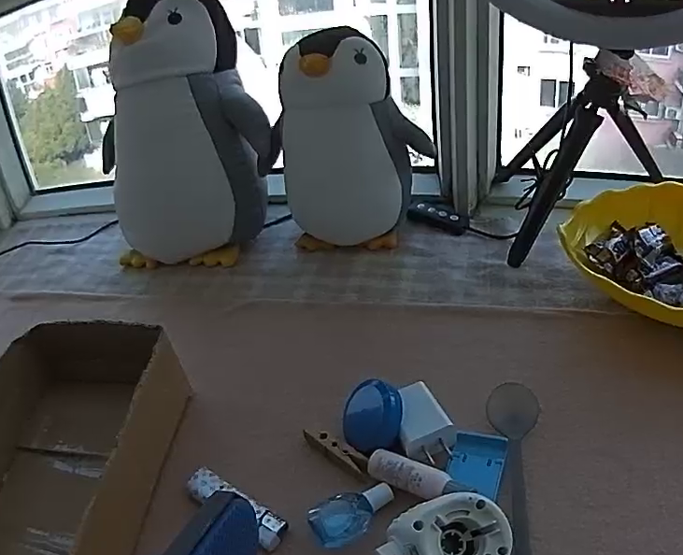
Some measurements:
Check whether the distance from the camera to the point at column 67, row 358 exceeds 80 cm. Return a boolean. False
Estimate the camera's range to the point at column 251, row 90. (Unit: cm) Looks like 60 cm.
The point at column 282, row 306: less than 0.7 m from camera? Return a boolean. True
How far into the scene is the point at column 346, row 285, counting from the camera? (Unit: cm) Roughly 54 cm from the viewpoint.
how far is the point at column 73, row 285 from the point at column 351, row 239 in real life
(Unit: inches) Best guess: 13 in.
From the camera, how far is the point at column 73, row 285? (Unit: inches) About 25 in.
